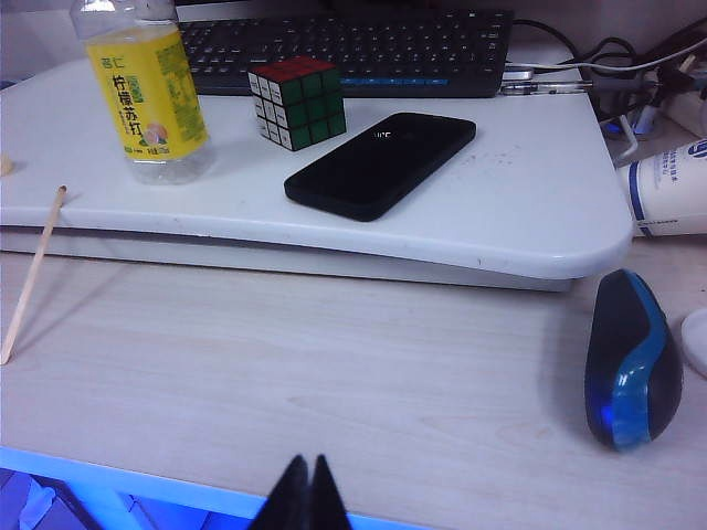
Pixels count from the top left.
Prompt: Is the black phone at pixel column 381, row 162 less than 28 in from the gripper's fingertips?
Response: yes

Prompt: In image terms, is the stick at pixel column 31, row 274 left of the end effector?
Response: yes

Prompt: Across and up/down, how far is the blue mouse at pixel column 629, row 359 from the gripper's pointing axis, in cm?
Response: In the gripper's own frame, pointing the fingers straight at the blue mouse at pixel column 629, row 359 calls for a shift of 12.6 cm to the right and 7.2 cm down.

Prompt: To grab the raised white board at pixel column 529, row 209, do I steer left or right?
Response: Going by the photo, right.

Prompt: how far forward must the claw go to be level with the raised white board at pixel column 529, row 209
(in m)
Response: It's 0.232 m.

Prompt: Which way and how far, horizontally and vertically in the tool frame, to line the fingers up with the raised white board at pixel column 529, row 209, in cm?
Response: Move the gripper 11.2 cm to the right and 5.7 cm down.

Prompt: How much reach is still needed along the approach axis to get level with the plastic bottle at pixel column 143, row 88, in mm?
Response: About 301 mm along the axis.

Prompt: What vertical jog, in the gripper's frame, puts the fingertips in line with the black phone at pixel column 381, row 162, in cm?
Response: The gripper's vertical error to the black phone at pixel column 381, row 162, expressed in its own frame, is 5.0 cm down.

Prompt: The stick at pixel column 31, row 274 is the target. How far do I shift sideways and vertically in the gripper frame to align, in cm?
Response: To center the stick at pixel column 31, row 274 on the tool axis, the gripper moves 23.9 cm to the left and 12.0 cm down.

